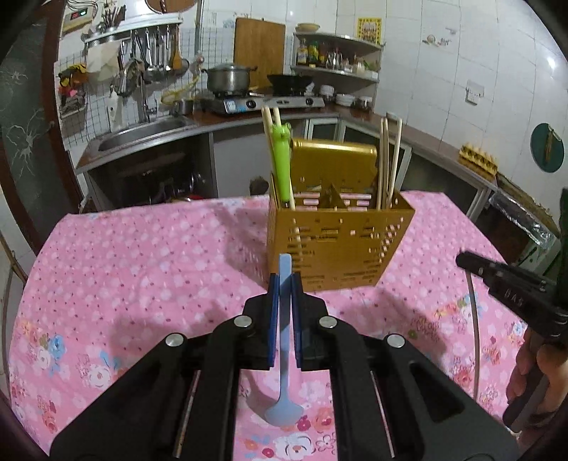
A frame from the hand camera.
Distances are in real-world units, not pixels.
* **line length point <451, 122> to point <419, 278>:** 1586 millimeters.
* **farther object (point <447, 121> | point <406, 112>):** Point <406, 112>.
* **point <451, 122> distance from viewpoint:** 1137 millimeters.
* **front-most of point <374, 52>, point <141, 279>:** Point <141, 279>.
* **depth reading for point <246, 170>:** 1173 millimeters.
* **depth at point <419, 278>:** 289 millimeters.
